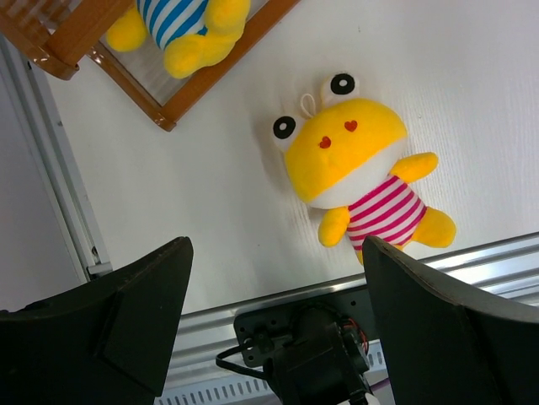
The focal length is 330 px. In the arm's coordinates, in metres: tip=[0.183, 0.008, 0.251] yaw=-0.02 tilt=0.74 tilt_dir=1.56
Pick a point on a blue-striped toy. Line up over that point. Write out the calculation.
Blue-striped toy: at (195, 31)
Spot straight below the gripper: (281, 193)
Error right in the image: about -0.070 m
Error up in the image: about 0.148 m
Image right, in the arm's axes = (cos(yaw), sin(yaw)) = (cos(-0.02), sin(-0.02)) = (1.000, -0.020)
Image up, in the arm's axes = (-sin(yaw), cos(yaw)) = (0.020, 1.000)
Move = error right * image right + error up * image up = -0.070 * (1.000, -0.020) + 0.148 * (0.020, 1.000) = (-0.067, 0.149) m
New position = tip + move = (0.183, 0.008) + (-0.067, 0.149) = (0.116, 0.157) m
Distance to move = sqrt((-0.067)^2 + 0.149^2) = 0.163 m
Lined up to begin with (within 0.02 m)? 0.163 >= 0.02, so no
